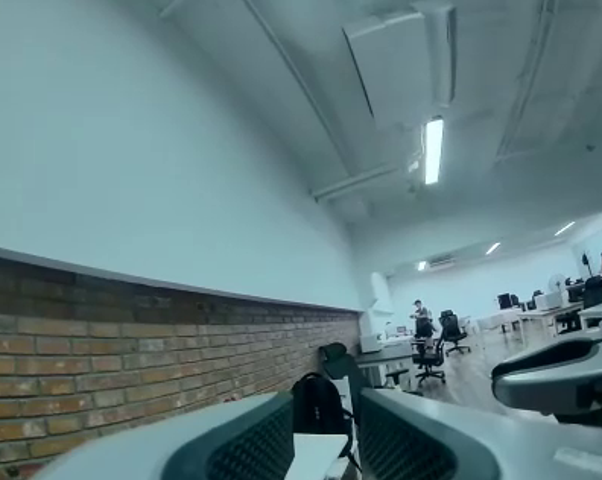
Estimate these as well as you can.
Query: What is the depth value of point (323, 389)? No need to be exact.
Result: Point (323, 389) has a depth from the camera of 113 centimeters.
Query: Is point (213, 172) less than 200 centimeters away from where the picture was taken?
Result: yes
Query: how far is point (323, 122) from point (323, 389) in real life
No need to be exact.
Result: The distance separating point (323, 389) and point (323, 122) is roughly 230 centimeters.
